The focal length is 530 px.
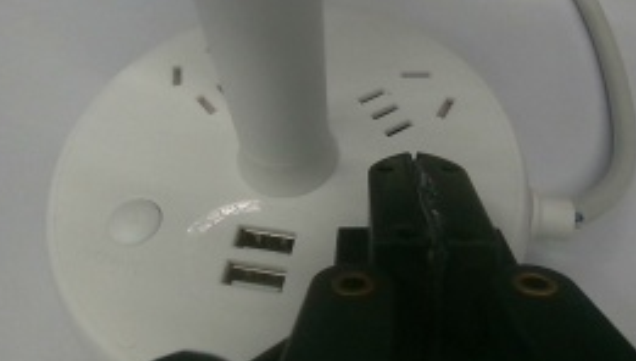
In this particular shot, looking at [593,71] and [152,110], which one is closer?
[152,110]

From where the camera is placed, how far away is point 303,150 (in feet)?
0.376

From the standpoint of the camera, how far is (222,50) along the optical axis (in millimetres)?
93

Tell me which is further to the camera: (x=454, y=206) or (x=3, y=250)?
(x=3, y=250)

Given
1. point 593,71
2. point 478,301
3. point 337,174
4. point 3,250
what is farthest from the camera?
point 593,71

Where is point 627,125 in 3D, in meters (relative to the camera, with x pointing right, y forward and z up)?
(0.097, 0.158, 0.017)

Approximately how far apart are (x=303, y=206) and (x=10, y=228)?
0.093 meters

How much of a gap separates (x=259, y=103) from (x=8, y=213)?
10.2 centimetres

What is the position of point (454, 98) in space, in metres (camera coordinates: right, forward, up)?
(0.036, 0.137, 0.022)

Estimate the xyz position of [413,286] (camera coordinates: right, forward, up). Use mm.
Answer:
(13, 74, -15)

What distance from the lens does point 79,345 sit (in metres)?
0.139

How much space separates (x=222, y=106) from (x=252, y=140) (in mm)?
31

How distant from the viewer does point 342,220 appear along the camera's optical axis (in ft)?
0.390

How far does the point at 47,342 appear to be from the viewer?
14.0 centimetres

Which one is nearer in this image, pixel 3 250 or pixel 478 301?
pixel 478 301

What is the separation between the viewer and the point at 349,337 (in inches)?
2.37

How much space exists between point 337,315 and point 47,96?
6.36 inches

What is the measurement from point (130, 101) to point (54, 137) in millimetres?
49

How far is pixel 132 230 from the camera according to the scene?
0.122 m

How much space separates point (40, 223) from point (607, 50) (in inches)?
7.58

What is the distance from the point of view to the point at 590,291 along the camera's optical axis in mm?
137

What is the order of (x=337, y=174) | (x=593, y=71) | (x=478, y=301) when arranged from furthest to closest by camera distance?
1. (x=593, y=71)
2. (x=337, y=174)
3. (x=478, y=301)

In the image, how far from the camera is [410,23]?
19.8 centimetres
